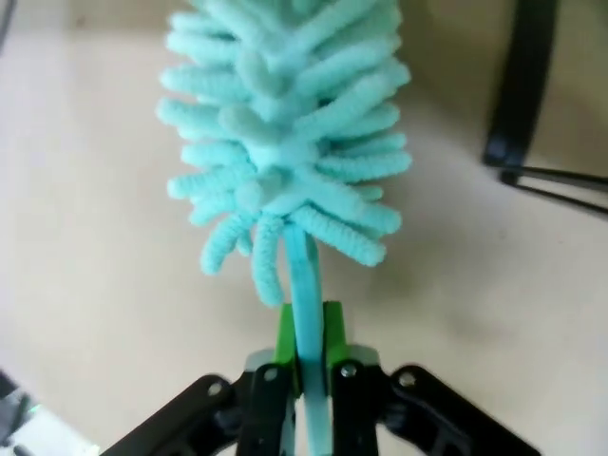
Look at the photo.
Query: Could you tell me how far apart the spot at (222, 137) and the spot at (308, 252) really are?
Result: 4.3 cm
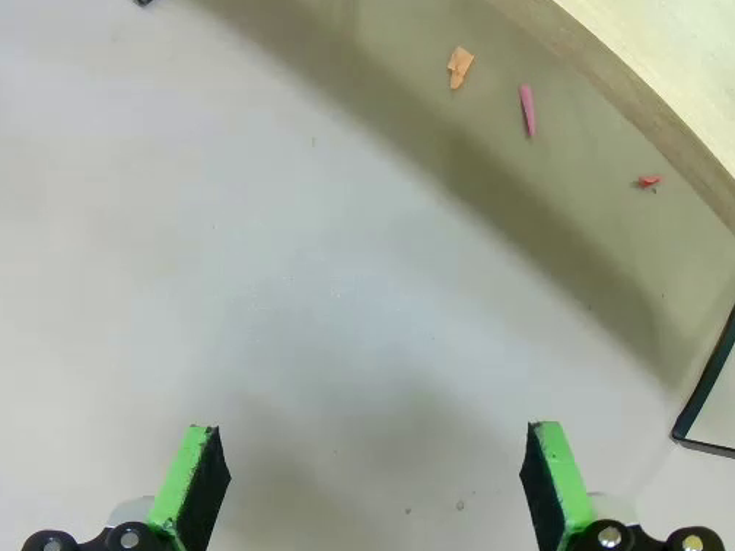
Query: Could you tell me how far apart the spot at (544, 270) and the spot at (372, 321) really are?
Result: 9.4 cm
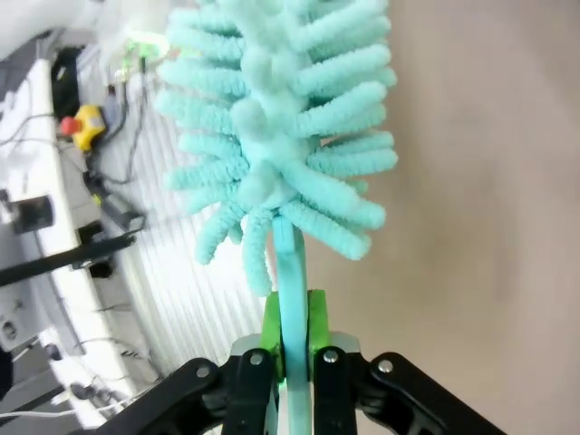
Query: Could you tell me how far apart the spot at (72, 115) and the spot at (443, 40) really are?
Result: 79.9 cm
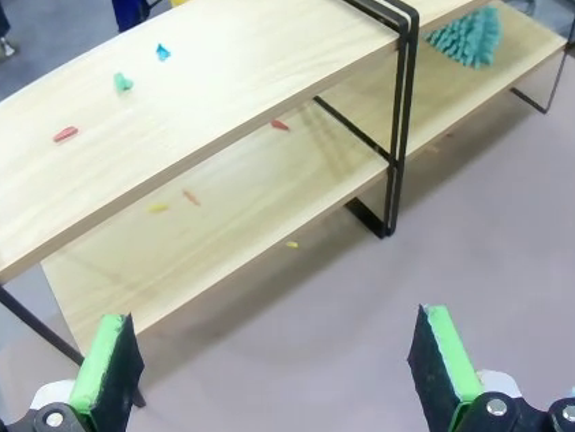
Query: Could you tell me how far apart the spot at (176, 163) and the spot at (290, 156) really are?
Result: 24.6 cm
